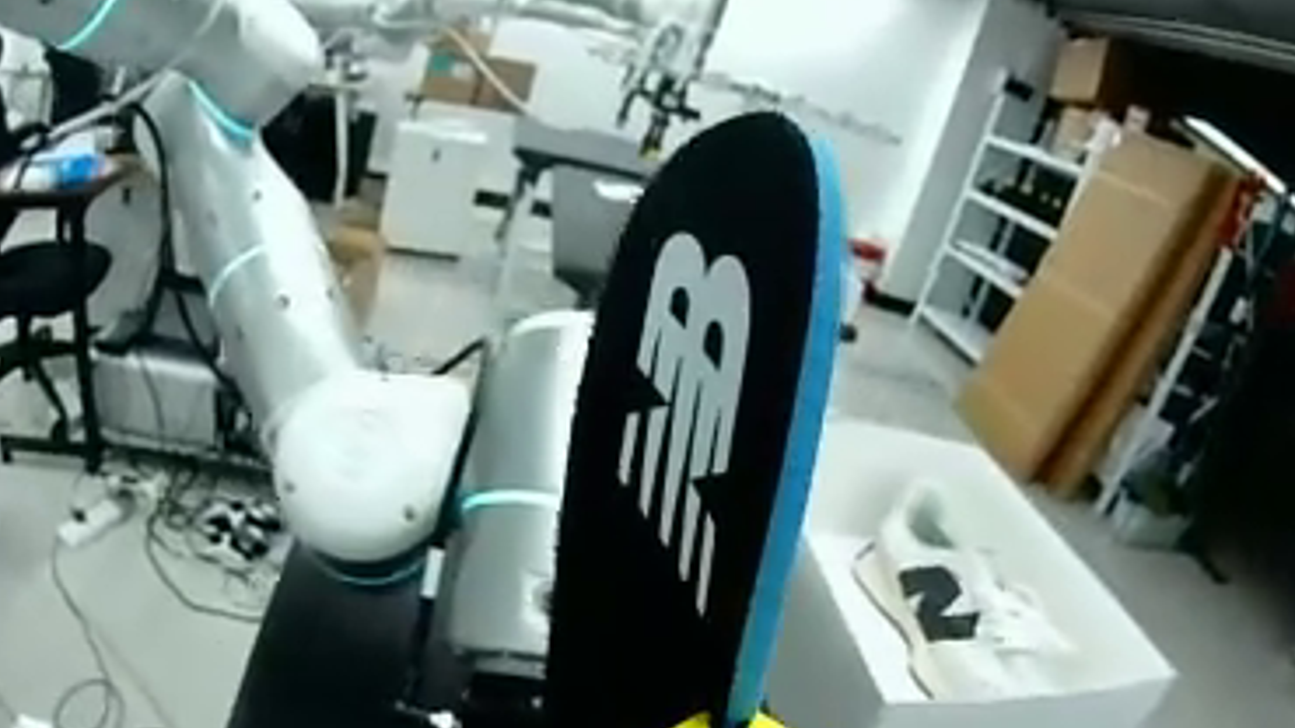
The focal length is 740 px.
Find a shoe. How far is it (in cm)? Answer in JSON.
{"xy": [981, 642], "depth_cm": 63.4}
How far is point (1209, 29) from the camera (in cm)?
306.3
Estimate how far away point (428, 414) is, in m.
0.36
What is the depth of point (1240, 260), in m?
2.67
